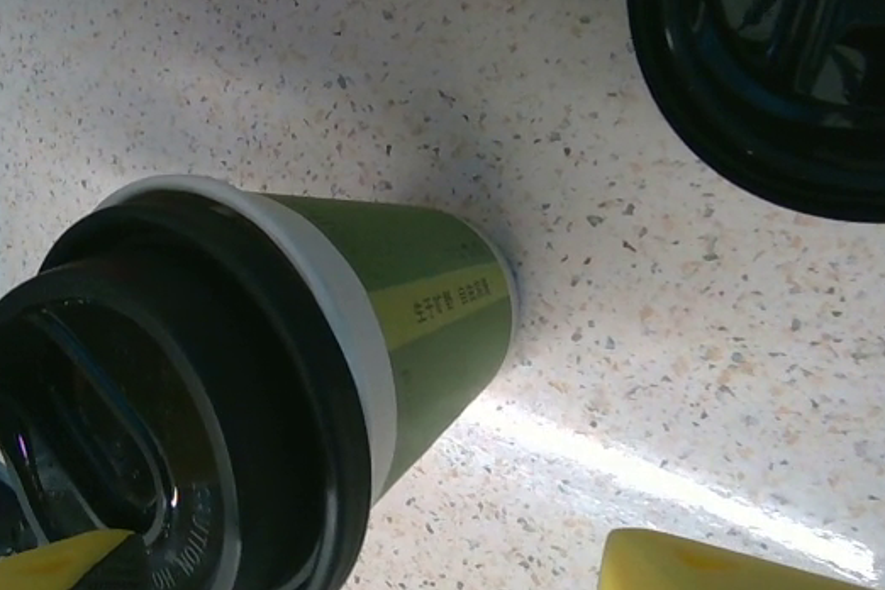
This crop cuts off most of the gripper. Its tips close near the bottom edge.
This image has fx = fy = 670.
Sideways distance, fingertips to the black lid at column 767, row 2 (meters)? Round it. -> 0.07 m to the right to line up with the black lid at column 767, row 2.
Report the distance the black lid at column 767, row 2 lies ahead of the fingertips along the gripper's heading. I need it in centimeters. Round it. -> That'd be 7 cm.
